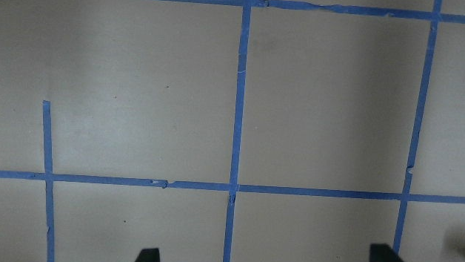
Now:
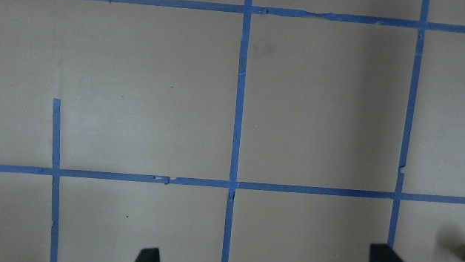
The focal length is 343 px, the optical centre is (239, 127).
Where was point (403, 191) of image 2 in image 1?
[411, 192]
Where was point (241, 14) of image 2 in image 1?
[240, 7]
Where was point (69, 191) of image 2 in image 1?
[64, 197]
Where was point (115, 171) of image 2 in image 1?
[110, 175]
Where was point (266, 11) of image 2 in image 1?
[267, 4]
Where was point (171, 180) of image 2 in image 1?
[169, 184]
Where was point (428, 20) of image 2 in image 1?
[441, 11]
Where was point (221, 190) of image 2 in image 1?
[221, 193]
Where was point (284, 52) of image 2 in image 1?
[287, 48]
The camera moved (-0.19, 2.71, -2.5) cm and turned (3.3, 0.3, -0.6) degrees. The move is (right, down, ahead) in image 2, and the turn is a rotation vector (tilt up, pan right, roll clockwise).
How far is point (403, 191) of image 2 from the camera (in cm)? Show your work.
In image 1: (411, 192)
Lens distortion: small
With the camera's turn undone = (411, 192) rotated by (-3.3, -0.3, 0.6) degrees = (410, 214)
Parallax in y = 214 - 191 = 23 px
Pixels from centre = 214 - 127 = 87 px
Depth = (focal length * move down - pixels from centre * move ahead) / parallax = (343 * 2.71 - 87 * (-2.5)) / 23 = (929.53 - (-217.5)) / 23 = 1147.03 / 23 = 49.9 cm
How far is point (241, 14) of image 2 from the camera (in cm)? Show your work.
In image 1: (240, 7)
Lens distortion: small
With the camera's turn undone = (240, 7) rotated by (-3.3, -0.3, 0.6) degrees = (239, 29)
Parallax in y = 29 - 14 = 15 px
Pixels from centre = 29 - 127 = -98 px
Depth = (focal length * move down - pixels from centre * move ahead) / parallax = (343 * 2.71 - (-98) * (-2.5)) / 15 = (929.53 - 245) / 15 = 684.53 / 15 = 45.6 cm
